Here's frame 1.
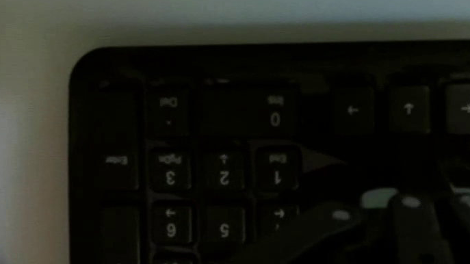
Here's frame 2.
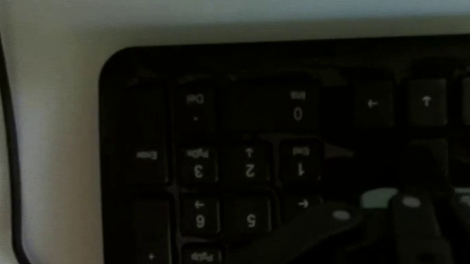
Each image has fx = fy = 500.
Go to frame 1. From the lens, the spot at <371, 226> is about 12.2 centimeters away.
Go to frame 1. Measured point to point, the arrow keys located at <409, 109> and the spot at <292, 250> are 8.2 centimeters apart.
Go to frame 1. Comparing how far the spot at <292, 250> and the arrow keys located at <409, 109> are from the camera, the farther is the arrow keys located at <409, 109>.
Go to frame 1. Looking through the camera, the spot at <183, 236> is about 18.3 centimeters away.
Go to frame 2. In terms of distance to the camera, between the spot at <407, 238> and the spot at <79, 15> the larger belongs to the spot at <79, 15>.
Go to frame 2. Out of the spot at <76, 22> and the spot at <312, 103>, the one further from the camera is the spot at <76, 22>.
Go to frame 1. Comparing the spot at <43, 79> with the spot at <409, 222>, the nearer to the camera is the spot at <409, 222>.
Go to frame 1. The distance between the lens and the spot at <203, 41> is 19.5 centimeters.
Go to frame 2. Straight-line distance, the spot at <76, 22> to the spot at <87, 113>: 3.7 centimeters.
